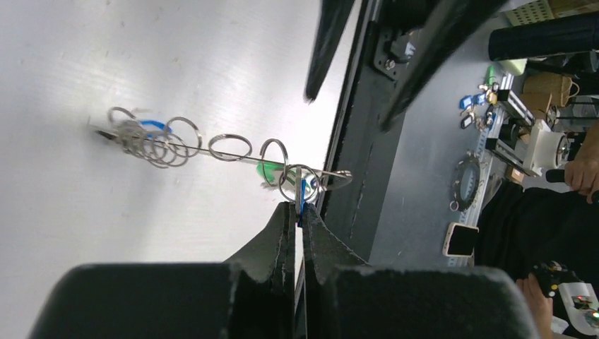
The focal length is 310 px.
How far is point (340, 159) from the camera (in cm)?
43.9
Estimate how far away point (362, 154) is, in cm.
46.7
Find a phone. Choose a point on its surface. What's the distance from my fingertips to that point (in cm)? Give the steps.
Where the fingertips would meet: pixel (300, 210), depth ≈ 14.9 cm
Phone: pixel (463, 233), depth ≈ 73.5 cm
Forward = object depth - fingertip depth = 73.5 - 14.9 = 58.6 cm
Right of the fingertips ≈ 38.6 cm
Down from the fingertips ≈ 12.9 cm
Straight-line distance = √(forward² + right² + down²) = √(58.6² + 38.6² + 12.9²) = 71.3 cm
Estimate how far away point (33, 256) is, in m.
0.239
